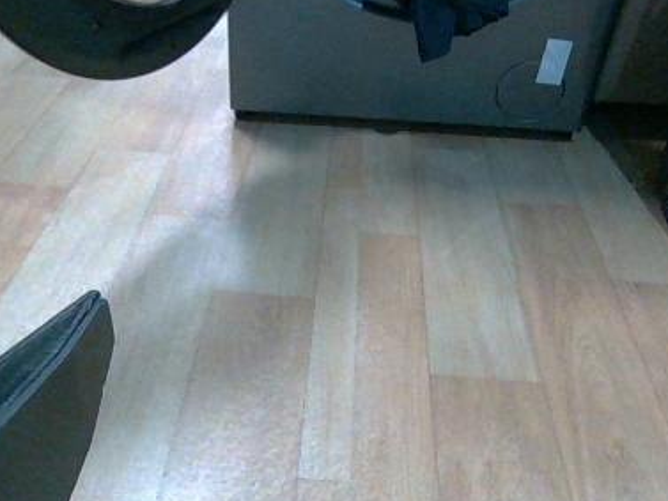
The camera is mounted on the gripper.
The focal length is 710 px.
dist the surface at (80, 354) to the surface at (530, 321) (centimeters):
85.1
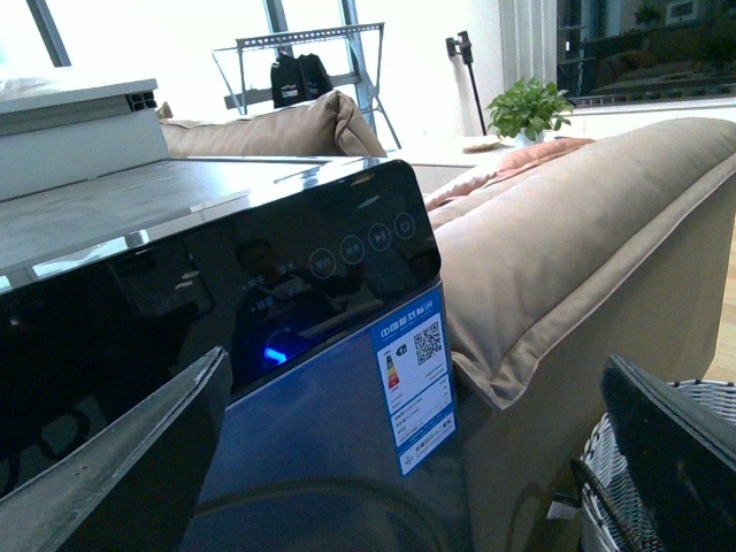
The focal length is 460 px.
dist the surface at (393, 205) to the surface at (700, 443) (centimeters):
24.1
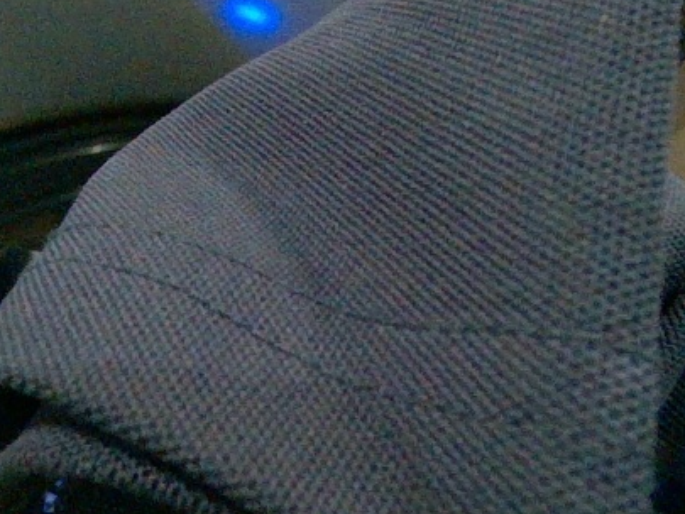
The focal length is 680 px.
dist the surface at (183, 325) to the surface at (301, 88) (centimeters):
3.2
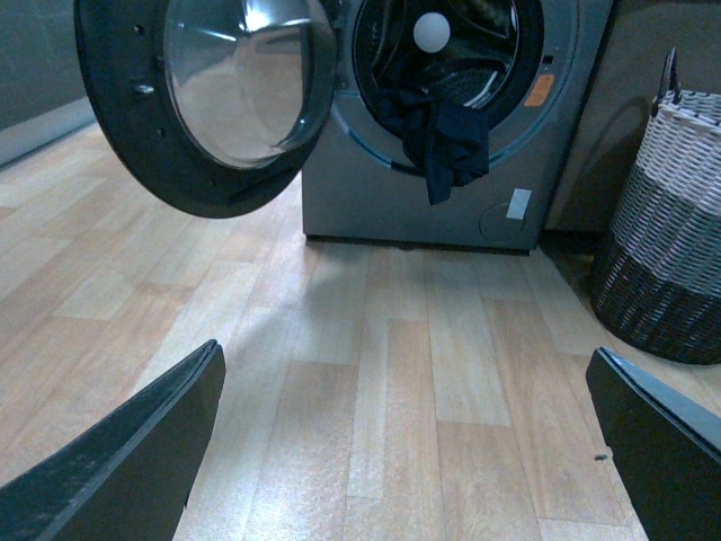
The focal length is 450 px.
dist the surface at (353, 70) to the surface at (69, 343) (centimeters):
78.2
